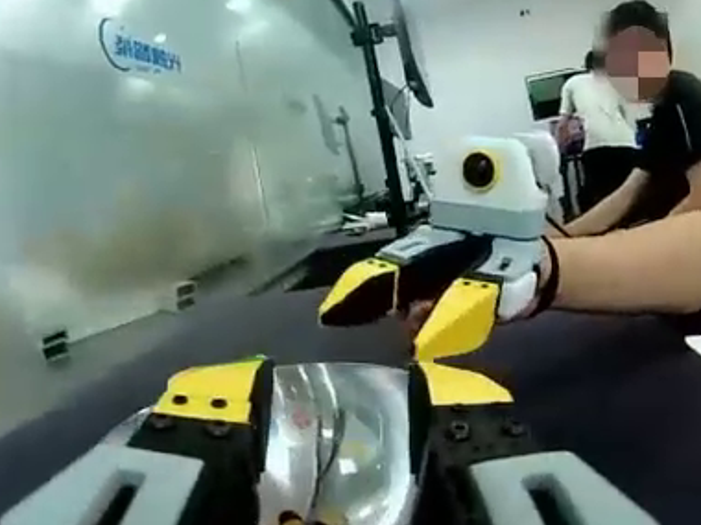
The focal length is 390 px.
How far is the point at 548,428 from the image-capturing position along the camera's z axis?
0.262m

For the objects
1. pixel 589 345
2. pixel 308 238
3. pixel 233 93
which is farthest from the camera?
pixel 308 238

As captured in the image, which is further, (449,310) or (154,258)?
(154,258)

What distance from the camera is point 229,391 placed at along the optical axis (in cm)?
9.4

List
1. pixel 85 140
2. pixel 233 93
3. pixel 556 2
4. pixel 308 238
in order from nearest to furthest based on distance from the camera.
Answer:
pixel 85 140, pixel 233 93, pixel 308 238, pixel 556 2

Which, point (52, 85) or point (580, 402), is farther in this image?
point (52, 85)

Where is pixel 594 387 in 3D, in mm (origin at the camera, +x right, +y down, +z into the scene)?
(218, 120, 288)

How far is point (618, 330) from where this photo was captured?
1.192ft

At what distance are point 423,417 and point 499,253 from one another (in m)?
0.156

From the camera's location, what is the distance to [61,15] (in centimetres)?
38.9

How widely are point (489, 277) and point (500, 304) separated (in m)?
0.016

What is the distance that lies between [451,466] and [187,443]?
5.5 cm

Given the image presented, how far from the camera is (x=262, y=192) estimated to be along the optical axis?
1.116m

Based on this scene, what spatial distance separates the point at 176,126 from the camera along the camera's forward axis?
72.0cm

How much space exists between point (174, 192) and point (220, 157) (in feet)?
0.700

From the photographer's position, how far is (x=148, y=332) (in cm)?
63.8

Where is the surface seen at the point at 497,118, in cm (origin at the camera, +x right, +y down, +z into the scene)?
(131.4, -122.5, 310.0)

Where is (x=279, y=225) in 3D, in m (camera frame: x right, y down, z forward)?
(-0.223, -0.115, 1.211)

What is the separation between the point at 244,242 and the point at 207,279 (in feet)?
0.650

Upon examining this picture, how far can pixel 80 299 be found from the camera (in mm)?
488

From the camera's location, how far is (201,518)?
0.056 m

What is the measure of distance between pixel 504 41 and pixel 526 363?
136.37 inches
